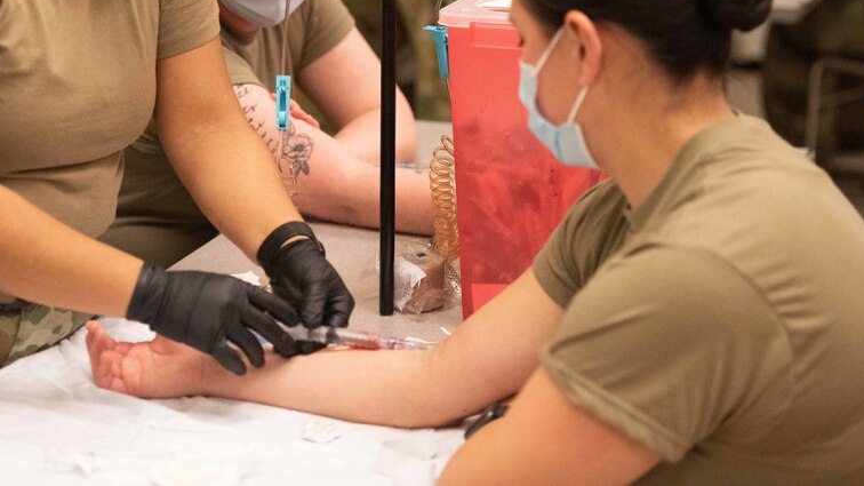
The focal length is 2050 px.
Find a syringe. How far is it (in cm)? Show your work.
Location: (356, 339)
Endpoints: (282, 328), (436, 347)
Size in the image = √((436 - 282)² + (347 - 328)²) = 155 px
True size ≈ 16.9 cm
Distance from the camera = focal length · true size / size in the image = 2050 · 16.9 / 155 = 223.5 cm
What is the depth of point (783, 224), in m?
1.880
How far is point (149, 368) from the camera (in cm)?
220.5
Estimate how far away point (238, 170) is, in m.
2.443
